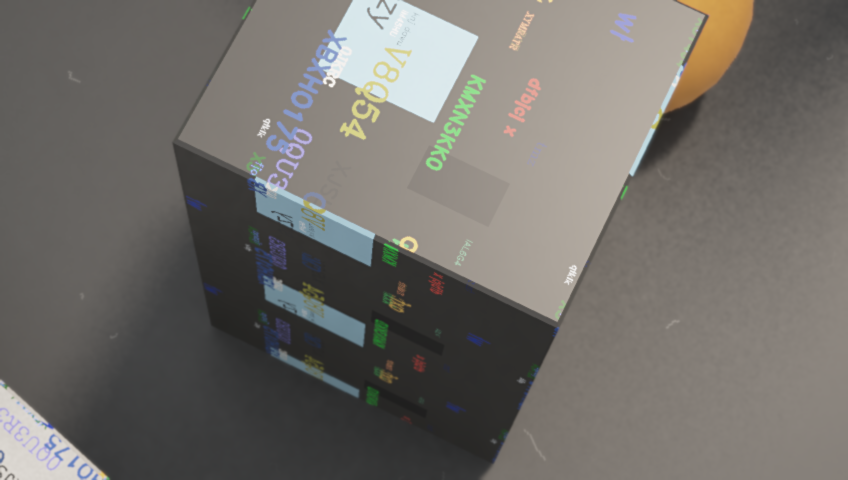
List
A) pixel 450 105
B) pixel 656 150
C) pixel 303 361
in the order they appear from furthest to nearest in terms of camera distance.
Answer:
pixel 656 150 > pixel 303 361 > pixel 450 105

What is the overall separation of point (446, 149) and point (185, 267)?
0.142 meters

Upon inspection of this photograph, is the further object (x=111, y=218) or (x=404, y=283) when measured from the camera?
(x=111, y=218)

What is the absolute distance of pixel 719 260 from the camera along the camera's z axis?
1.533 ft

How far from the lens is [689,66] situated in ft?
1.434

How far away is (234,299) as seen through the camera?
1.373ft

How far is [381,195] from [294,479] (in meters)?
0.133

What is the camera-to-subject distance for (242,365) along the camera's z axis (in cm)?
45.3

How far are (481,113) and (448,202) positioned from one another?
0.018 m

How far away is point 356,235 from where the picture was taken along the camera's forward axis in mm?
332

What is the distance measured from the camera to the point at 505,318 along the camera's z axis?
0.335 meters

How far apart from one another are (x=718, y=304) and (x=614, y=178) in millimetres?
138

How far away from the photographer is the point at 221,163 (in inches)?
13.06

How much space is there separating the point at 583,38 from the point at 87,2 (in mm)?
181

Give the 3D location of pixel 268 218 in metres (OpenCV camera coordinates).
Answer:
(-0.029, -0.004, 0.348)

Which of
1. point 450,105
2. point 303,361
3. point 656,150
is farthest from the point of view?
point 656,150

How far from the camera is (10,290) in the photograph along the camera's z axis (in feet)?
1.493

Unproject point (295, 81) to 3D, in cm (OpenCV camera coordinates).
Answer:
(-2.3, -2.9, 33.7)

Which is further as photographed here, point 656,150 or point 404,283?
point 656,150

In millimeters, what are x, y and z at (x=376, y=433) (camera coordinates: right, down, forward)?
(-11, 47, 449)

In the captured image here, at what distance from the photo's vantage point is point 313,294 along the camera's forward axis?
383 millimetres

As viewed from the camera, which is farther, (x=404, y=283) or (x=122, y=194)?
(x=122, y=194)
